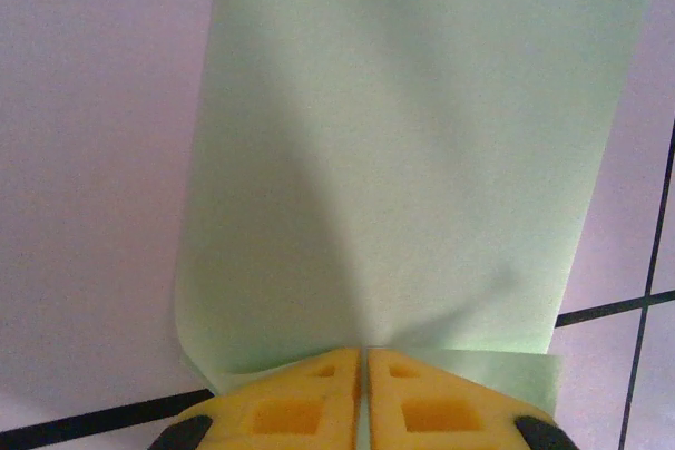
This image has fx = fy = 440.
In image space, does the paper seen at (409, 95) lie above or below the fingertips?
Above.
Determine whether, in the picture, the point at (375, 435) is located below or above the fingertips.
Below.
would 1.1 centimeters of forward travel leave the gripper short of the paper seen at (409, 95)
Yes.
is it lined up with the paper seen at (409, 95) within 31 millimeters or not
No.
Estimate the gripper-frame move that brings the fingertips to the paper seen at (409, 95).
1.0 centimeters right, then 5.3 centimeters up, then 2.2 centimeters forward.
